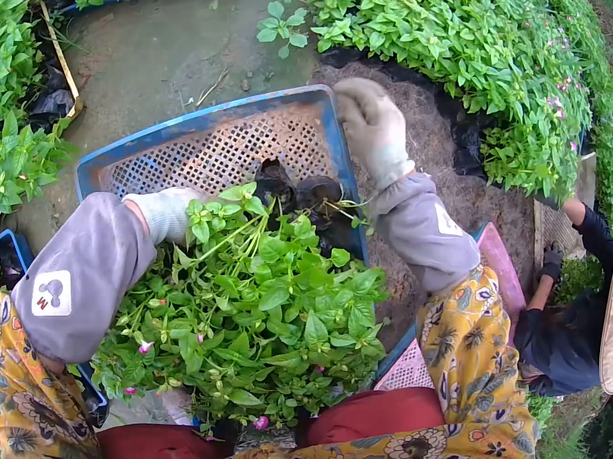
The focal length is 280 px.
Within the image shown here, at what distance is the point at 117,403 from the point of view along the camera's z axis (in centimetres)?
44.6

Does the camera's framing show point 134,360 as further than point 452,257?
No

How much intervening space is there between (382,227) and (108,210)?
0.313 meters

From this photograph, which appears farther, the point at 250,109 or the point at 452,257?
the point at 250,109

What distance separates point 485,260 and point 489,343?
0.438 metres

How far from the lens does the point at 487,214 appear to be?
565mm

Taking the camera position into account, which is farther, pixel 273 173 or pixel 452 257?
pixel 273 173

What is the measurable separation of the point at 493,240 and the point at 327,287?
1.598 feet

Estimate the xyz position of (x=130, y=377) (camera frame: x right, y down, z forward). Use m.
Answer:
(-0.179, 0.157, 0.213)

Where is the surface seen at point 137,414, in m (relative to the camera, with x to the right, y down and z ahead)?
(-0.389, 0.450, 0.456)

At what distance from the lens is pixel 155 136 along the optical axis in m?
0.341

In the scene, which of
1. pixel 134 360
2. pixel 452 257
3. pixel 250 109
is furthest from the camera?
pixel 250 109

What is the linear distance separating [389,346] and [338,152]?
1.397ft

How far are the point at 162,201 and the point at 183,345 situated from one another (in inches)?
5.91

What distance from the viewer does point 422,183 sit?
302 mm

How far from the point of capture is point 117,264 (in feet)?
0.649

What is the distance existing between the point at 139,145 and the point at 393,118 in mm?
357

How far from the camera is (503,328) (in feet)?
0.775

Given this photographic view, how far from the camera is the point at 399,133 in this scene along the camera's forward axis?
0.982 feet

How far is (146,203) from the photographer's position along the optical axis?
24.0 centimetres

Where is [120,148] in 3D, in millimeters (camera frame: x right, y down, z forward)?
(-279, -124, 337)

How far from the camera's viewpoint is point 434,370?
0.219m

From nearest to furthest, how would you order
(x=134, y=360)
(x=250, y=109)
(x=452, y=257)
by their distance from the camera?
(x=134, y=360) < (x=452, y=257) < (x=250, y=109)
